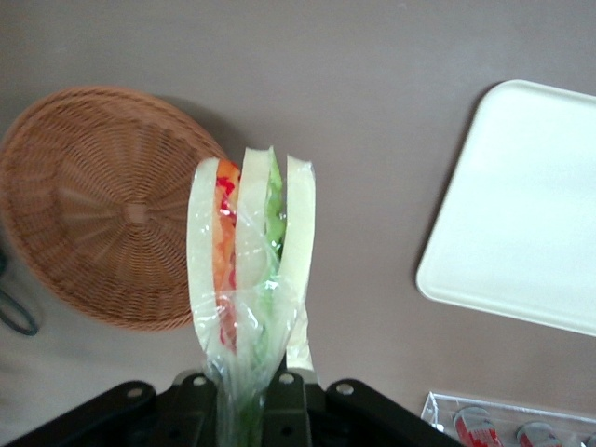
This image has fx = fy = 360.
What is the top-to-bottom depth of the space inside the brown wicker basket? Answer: 44 millimetres
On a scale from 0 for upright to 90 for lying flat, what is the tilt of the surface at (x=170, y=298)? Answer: 30°
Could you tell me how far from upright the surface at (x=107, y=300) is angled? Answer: 32°
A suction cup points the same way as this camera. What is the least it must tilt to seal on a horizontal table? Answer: 21°
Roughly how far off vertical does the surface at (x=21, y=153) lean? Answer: 31°
